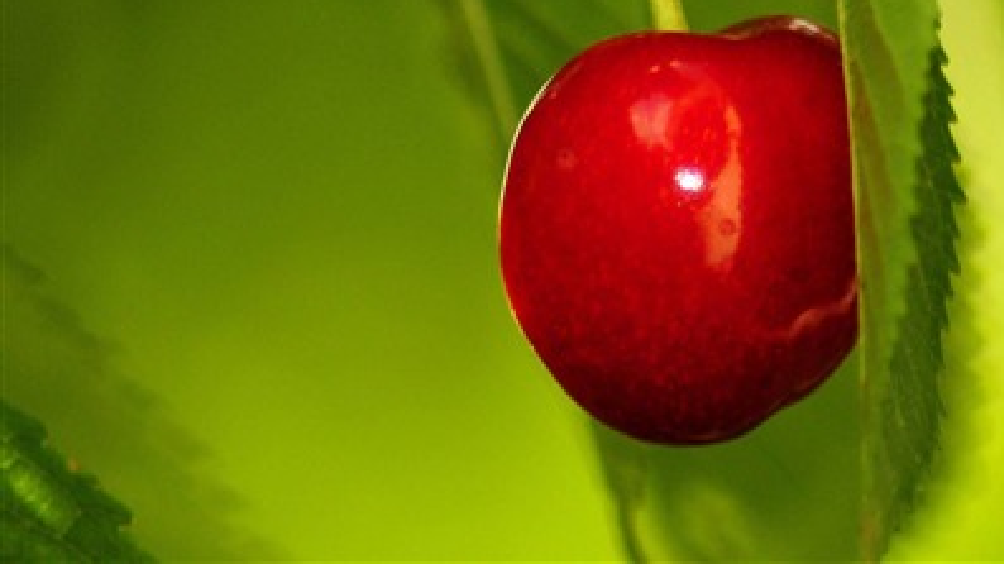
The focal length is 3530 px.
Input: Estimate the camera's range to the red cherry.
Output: 191 mm.
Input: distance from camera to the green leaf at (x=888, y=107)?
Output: 155 mm.
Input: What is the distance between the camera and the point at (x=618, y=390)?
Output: 193 mm.
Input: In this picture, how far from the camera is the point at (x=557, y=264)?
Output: 193 mm.
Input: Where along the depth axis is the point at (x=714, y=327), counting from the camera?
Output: 191 mm.
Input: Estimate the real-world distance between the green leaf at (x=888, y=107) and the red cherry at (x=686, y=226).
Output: 39 mm.
